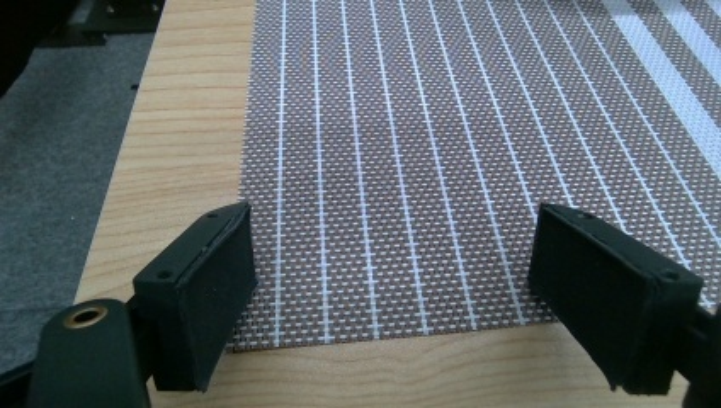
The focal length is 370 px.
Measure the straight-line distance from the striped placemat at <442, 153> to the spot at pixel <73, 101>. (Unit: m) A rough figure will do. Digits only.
1.23
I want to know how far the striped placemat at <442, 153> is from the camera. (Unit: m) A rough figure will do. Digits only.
0.12
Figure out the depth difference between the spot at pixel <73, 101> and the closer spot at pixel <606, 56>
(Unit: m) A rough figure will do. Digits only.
0.86
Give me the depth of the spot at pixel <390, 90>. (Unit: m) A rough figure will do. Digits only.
0.14
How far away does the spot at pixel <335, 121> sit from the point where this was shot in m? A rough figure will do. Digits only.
0.13
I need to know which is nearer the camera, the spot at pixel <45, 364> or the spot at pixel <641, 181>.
spot at pixel <45, 364>
